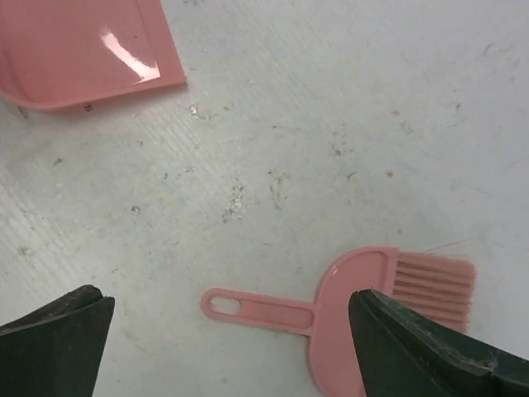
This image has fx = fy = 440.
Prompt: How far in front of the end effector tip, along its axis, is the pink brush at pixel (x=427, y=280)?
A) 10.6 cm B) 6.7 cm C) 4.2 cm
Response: A

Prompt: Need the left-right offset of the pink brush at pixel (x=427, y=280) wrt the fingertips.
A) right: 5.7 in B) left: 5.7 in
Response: A

